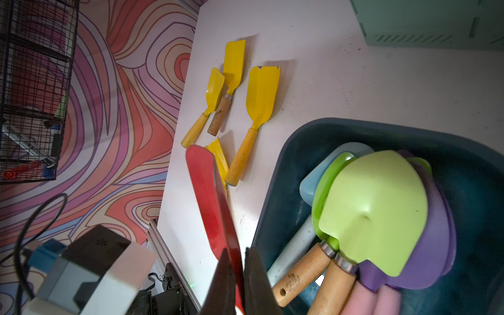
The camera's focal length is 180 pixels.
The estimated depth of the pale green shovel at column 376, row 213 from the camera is 6.2 in.
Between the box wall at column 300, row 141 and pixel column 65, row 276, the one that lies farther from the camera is the box wall at column 300, row 141.
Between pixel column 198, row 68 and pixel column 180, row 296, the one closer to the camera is pixel column 180, row 296.
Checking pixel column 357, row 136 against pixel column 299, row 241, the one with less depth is pixel column 357, row 136.
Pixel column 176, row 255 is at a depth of 19.4 in.
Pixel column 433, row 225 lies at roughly 5.4 in from the camera.
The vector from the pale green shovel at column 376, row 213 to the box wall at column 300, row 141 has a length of 3.7 in.
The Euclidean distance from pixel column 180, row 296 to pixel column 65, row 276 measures 16.2 in.
